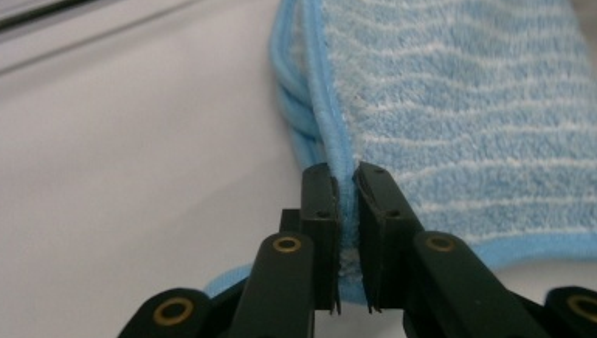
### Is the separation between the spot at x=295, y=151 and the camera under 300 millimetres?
yes

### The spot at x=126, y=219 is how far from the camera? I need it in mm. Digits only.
127

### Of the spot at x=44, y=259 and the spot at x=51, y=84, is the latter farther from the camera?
yes

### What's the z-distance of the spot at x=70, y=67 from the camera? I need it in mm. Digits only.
156

